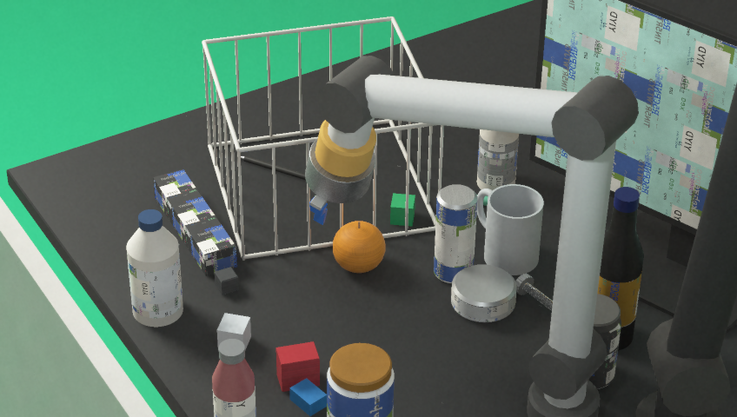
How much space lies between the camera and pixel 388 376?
6.764 feet

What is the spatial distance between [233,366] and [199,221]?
414 millimetres

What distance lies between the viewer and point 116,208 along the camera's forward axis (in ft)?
8.26

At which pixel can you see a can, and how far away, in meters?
[454,231], 2.334 meters

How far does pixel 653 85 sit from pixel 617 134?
394mm

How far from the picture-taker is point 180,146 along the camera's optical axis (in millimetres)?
2635

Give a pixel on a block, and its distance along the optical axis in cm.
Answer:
(297, 365), 220.9 cm

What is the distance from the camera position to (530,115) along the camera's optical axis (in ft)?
6.38

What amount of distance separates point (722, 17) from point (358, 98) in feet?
3.50

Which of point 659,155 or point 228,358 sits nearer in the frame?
point 228,358

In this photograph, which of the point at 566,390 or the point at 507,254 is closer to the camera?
the point at 566,390

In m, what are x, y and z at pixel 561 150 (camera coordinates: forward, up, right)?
(2.441, 0.079, 0.262)

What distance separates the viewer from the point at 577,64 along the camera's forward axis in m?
2.35

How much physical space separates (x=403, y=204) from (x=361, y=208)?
73 mm

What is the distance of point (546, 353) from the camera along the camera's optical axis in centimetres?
211.2

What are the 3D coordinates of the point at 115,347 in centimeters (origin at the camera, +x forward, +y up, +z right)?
(347.0, -26.9, -49.1)

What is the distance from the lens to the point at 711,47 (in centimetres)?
219.1

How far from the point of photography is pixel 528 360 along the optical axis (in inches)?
89.72
